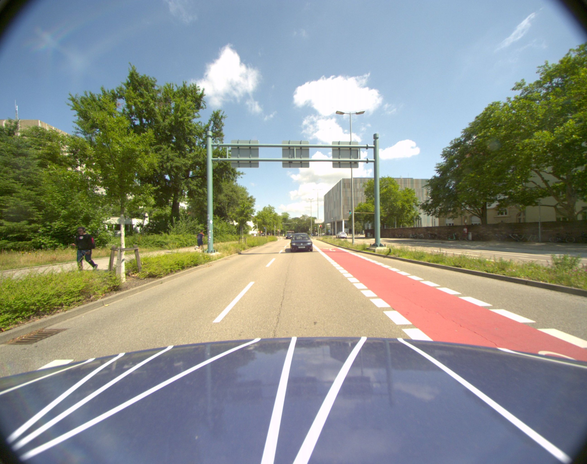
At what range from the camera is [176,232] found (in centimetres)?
2033

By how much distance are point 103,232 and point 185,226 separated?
849cm

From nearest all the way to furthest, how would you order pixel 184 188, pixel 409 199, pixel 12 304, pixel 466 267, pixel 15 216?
pixel 12 304
pixel 466 267
pixel 15 216
pixel 184 188
pixel 409 199

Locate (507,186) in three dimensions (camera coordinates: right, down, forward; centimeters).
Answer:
(2131, -478, 2060)

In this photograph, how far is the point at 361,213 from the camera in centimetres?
5110

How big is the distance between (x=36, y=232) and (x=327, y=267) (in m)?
16.9

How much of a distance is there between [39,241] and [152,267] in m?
11.1

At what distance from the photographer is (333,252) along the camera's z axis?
15585 millimetres

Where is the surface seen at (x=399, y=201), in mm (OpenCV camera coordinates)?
(24286, -7611, 47564)

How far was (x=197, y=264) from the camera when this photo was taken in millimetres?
9525

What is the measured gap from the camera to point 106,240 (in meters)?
14.3

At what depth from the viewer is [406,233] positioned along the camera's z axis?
42.8 m

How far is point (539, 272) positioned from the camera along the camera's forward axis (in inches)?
245

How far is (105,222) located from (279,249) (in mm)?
13141

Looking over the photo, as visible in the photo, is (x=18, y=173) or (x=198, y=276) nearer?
(x=198, y=276)

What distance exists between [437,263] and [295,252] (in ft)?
34.4

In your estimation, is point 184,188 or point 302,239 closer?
point 302,239

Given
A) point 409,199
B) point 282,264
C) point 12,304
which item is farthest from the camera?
point 409,199

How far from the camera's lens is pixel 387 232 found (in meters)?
49.7

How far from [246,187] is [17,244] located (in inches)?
1830

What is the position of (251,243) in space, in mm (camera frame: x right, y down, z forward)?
(-4518, 929, 21533)

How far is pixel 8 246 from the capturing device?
36.5ft

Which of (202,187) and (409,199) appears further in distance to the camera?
(409,199)
